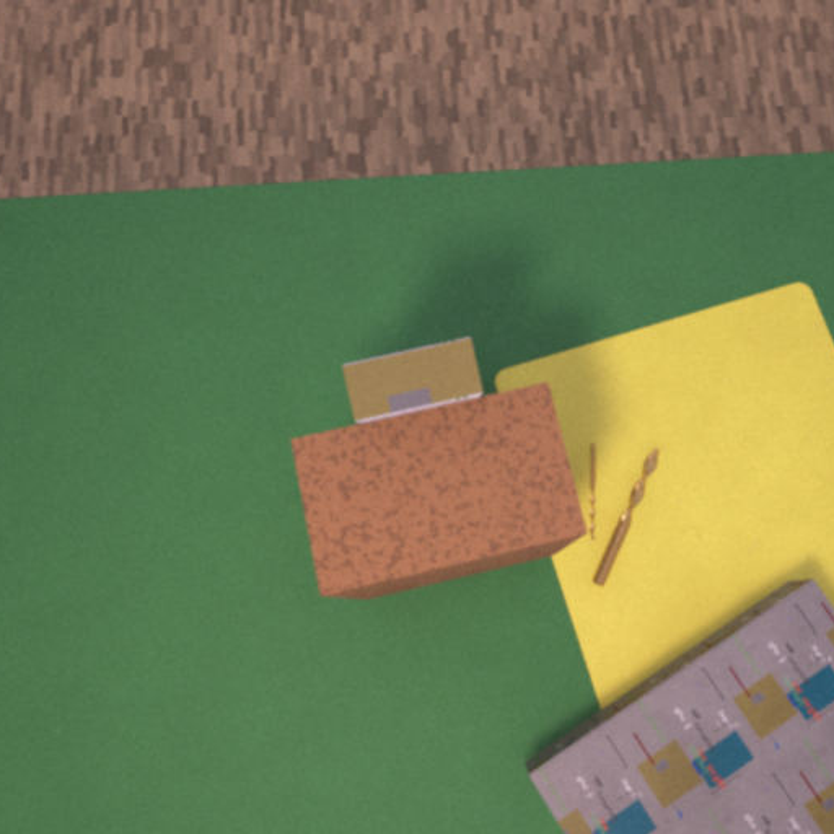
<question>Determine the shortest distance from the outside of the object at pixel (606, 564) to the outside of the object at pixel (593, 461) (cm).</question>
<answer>0.8 cm</answer>
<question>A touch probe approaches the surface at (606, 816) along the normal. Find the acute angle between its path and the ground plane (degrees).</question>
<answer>90°</answer>
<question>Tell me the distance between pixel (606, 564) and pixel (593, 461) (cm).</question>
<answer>6.4 cm</answer>
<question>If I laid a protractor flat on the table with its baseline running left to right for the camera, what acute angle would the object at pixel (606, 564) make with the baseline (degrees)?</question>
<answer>63°</answer>
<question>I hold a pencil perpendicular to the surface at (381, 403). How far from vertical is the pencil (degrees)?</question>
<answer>13°</answer>
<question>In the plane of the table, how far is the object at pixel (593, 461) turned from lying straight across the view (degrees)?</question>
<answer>86°</answer>
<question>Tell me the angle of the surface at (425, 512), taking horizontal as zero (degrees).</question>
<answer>0°</answer>
